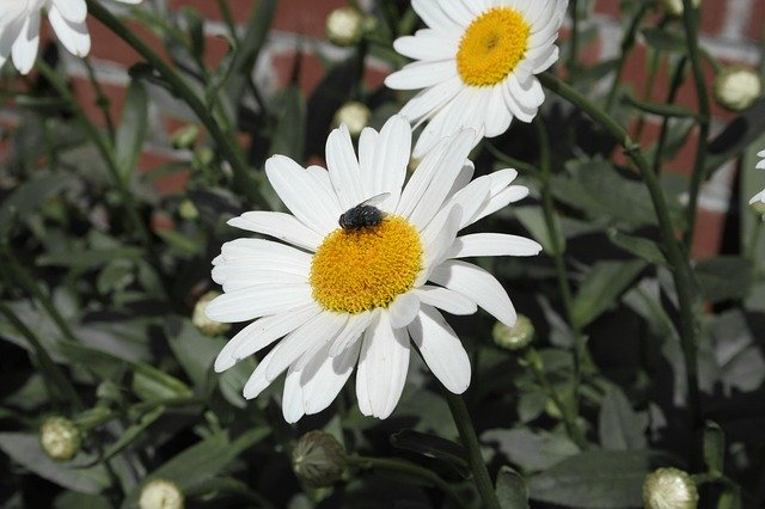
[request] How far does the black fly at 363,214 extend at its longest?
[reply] about 1.2 cm
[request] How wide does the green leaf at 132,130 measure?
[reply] about 0.9 cm
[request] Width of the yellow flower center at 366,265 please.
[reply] about 2.4 cm
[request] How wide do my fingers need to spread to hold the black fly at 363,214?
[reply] about 0.5 cm
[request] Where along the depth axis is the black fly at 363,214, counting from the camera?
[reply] about 30.0 cm
